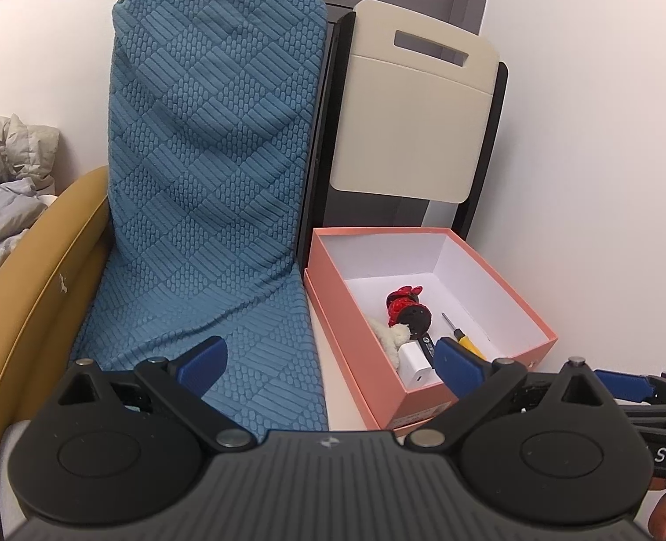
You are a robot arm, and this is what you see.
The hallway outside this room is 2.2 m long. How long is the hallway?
2.2 m
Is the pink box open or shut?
Open
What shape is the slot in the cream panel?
A long, narrow rectangle
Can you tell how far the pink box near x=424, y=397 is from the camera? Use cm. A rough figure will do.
33 cm, roughly.
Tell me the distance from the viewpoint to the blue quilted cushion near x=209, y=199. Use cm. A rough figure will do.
Roughly 53 cm.
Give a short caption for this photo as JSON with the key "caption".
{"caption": "A black gripper in front of a blue quilted cover and a pink box of small items"}
